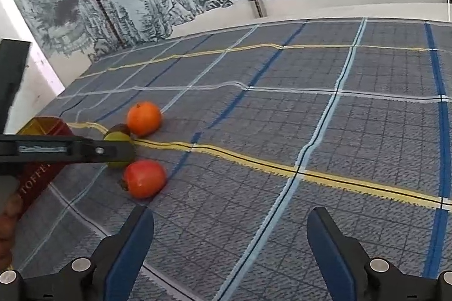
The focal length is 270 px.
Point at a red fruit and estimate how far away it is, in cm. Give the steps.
Position in the image: (145, 176)
Opposite edges: (129, 193), (158, 162)
Size in the image = sqrt((158 - 129)^2 + (193 - 162)^2) = 42 px
Physical size: about 3.5 cm
Depth = focal length * physical size / size in the image = 270 * 3.5 / 42 = 22.5 cm
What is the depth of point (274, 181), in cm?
19.3
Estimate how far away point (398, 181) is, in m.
0.152
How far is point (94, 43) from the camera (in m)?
0.891
